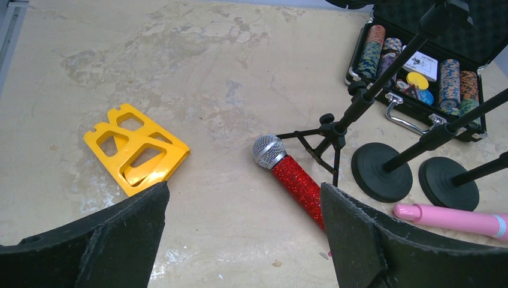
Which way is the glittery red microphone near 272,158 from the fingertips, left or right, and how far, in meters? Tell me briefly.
About 0.029 m right.

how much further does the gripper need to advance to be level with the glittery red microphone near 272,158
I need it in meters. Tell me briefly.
0.155 m more.

